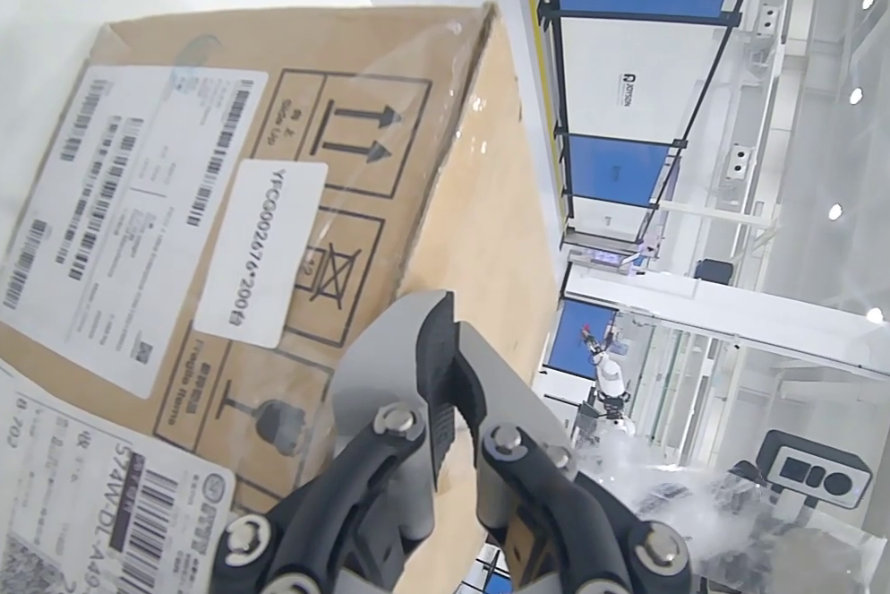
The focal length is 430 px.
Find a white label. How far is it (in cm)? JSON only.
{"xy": [111, 238], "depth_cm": 13.0}
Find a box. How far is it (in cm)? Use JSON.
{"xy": [246, 183], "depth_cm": 11.9}
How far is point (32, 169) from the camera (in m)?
0.148
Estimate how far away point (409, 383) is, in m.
0.094
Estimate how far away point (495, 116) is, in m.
0.127
